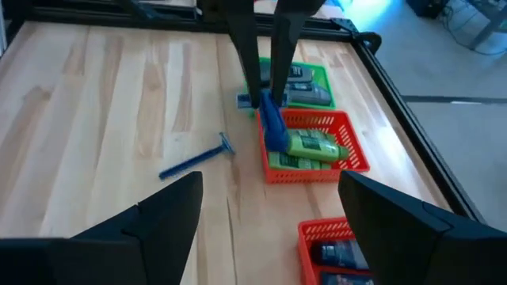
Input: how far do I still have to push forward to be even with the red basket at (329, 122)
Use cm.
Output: About 32 centimeters
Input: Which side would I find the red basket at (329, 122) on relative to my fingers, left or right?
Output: Right
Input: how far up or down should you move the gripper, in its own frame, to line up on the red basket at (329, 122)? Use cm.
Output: 7 centimeters down
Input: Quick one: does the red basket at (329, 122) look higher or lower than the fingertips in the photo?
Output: Higher
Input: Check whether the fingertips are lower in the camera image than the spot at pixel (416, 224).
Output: No
